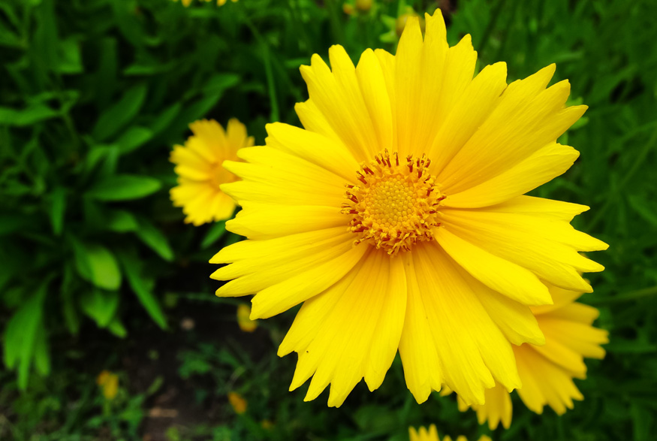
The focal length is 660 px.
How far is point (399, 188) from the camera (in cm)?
10.0
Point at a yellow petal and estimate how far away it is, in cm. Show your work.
Position in the image: (528, 243)
Opposite edges: (441, 211), (603, 268)
Apparent size = sqrt((603 - 441)^2 + (268 - 211)^2) = 172 px
Actual size ≈ 2.4 cm
Distance from the camera = focal length * actual size / apparent size = 660 * 2.4 / 172 = 9.2 cm
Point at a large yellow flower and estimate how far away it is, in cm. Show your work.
Position in the image: (408, 219)
Opposite edges: (294, 388), (504, 66)
Apparent size = sqrt((504 - 294)^2 + (388 - 66)^2) = 384 px
Actual size ≈ 5.7 cm
Distance from the camera = focal length * actual size / apparent size = 660 * 5.7 / 384 = 9.8 cm
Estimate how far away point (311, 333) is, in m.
0.096
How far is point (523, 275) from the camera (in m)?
0.089
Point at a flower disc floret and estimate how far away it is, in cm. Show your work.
Position in the image: (393, 202)
Opposite edges: (373, 245), (423, 155)
Apparent size = sqrt((423 - 373)^2 + (245 - 155)^2) = 103 px
Actual size ≈ 1.6 cm
Distance from the camera = focal length * actual size / apparent size = 660 * 1.6 / 103 = 10.3 cm
